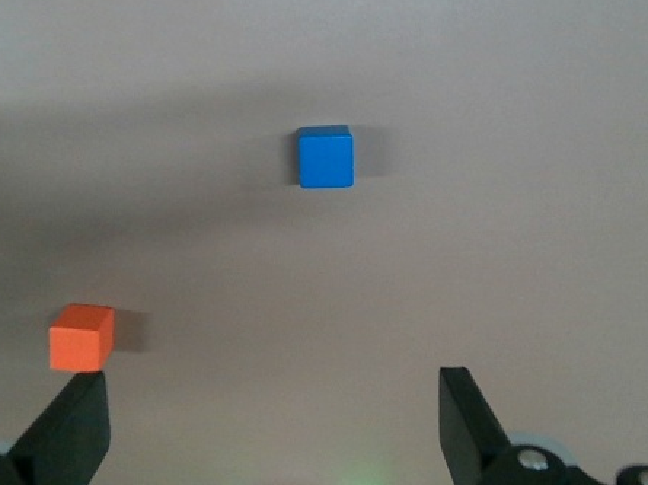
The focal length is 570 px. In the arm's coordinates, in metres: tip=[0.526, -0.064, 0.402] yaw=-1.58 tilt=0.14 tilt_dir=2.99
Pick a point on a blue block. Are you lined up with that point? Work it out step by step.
Blue block: pixel (325, 147)
Where the gripper would land: (302, 136)
Gap right in the image: about 0.021 m
Gap up in the image: about -0.010 m
Image right, in the arm's axes = (cos(yaw), sin(yaw)) = (cos(-1.58), sin(-1.58)) = (-0.009, -1.000)
Image up, in the arm's axes = (-sin(yaw), cos(yaw)) = (1.000, -0.009)
Move = gap right * image right + gap up * image up = 0.021 * (-0.009, -1.000) + (-0.010) * (1.000, -0.009) = (-0.010, -0.021) m
Goal = tip + move = (0.526, -0.064) + (-0.010, -0.021) = (0.516, -0.085) m
Distance to move = sqrt((-0.010)^2 + (-0.021)^2) = 0.023 m
Lined up (within 0.02 m)? 0.023 >= 0.02, so no
